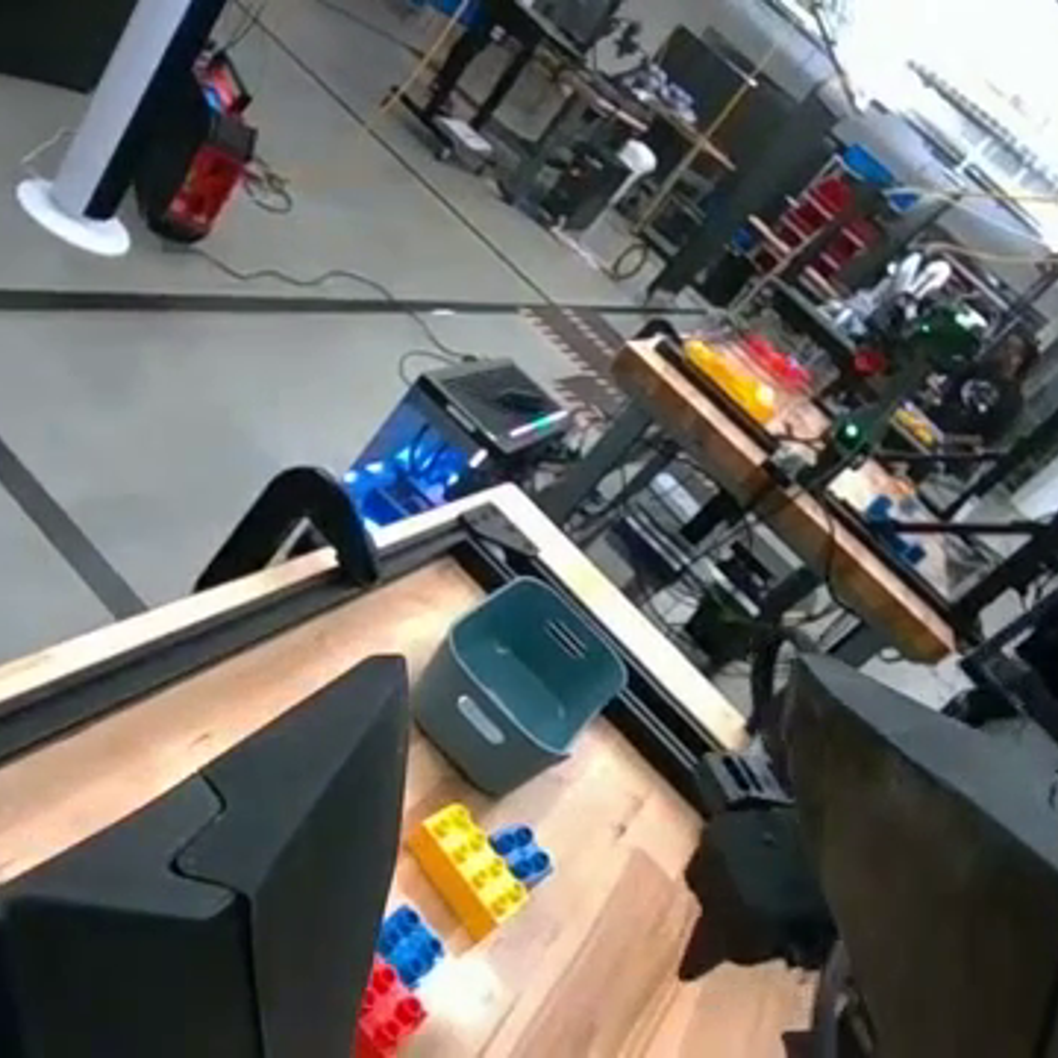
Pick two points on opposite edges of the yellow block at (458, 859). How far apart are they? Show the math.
Physical span ≈ 6.3 cm
Edges: (428, 817), (502, 919)
Apparent span = √((502 − 428)² + (919 − 817)²) = 126 px
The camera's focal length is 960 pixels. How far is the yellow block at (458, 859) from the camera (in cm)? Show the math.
Depth = focal length × physical span / apparent span = 960 × 6.3 / 126 = 48.0 cm
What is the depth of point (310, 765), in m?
0.075
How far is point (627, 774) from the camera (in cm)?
68.4
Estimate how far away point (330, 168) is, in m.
4.184
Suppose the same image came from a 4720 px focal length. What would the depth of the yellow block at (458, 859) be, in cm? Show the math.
Depth = focal length × physical span / apparent span = 4720 × 6.3 / 126 = 236.0 cm
